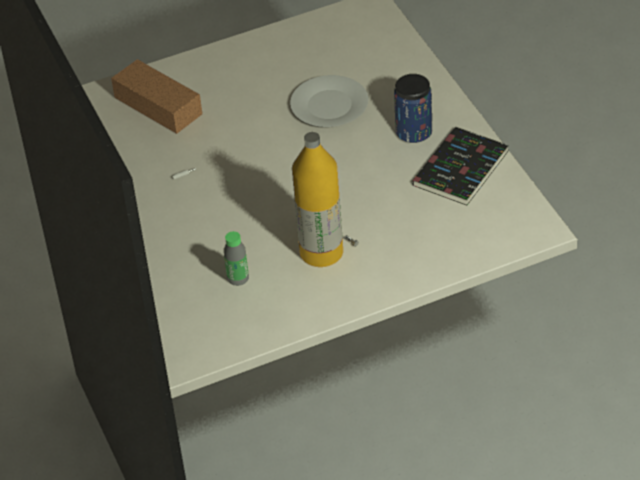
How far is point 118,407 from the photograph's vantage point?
4.29 m

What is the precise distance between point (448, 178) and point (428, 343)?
3.296 ft

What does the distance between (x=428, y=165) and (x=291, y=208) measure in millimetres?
301

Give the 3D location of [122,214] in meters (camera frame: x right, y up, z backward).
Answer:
(-0.341, 0.044, -3.327)

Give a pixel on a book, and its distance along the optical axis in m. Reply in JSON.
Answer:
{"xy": [460, 165], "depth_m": 3.990}

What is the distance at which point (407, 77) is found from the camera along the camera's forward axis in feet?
13.17

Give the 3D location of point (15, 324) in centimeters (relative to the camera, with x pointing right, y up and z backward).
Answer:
(-79.5, -22.0, -502.3)

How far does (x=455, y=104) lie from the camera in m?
4.15

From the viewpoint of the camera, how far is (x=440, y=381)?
4.80 metres

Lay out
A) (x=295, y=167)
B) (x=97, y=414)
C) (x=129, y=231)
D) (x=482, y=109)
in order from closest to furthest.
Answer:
(x=129, y=231)
(x=295, y=167)
(x=97, y=414)
(x=482, y=109)

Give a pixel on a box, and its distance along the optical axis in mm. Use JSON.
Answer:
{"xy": [157, 96], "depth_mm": 4135}

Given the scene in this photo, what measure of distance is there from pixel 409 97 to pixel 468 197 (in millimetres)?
245

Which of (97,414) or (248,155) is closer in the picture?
(248,155)

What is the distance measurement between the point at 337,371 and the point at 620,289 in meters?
0.77

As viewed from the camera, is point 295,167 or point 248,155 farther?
point 248,155

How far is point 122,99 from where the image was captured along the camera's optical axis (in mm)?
4208

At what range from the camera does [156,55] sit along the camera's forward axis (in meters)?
5.76

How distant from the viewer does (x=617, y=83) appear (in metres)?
5.54

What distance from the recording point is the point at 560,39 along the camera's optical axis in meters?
5.70
